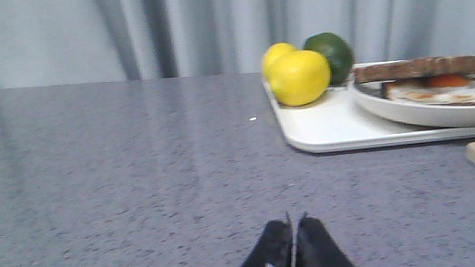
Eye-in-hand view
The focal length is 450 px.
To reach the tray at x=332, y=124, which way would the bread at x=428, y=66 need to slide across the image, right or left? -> left
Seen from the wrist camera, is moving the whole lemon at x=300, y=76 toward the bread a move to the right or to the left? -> right
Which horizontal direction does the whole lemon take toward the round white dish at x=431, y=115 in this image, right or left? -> right
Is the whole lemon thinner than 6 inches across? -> yep
